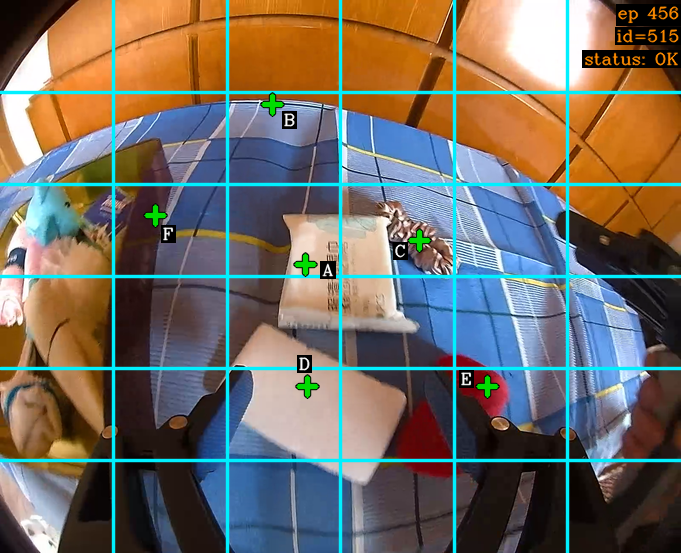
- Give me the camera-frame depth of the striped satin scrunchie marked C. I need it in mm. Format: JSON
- {"estimate_mm": 211}
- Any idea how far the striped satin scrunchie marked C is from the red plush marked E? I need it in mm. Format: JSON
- {"estimate_mm": 129}
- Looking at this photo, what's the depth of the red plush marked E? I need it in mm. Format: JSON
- {"estimate_mm": 140}
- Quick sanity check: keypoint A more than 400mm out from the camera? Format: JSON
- {"estimate": false}
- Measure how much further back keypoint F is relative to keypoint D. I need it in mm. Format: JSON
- {"estimate_mm": 38}
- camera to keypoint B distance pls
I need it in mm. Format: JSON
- {"estimate_mm": 299}
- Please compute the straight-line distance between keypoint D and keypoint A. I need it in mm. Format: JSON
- {"estimate_mm": 78}
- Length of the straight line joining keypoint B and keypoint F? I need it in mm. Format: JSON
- {"estimate_mm": 256}
